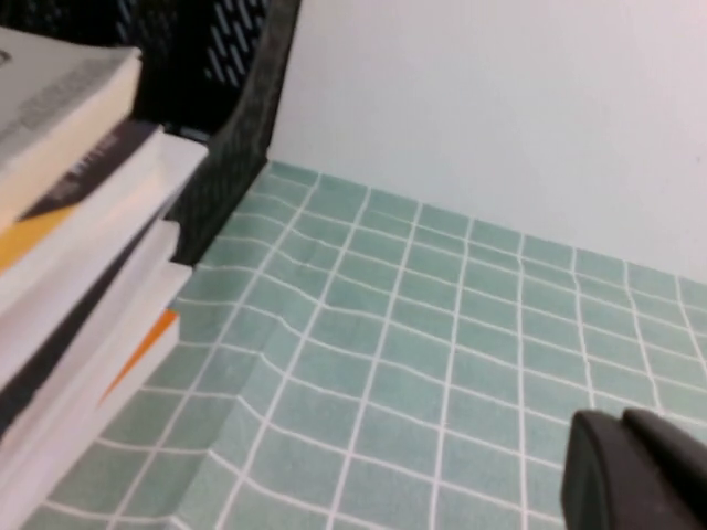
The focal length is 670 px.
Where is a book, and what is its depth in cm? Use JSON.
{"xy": [106, 177], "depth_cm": 25.8}
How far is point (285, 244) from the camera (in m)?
0.498
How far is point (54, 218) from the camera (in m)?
0.225
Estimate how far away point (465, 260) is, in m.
0.547
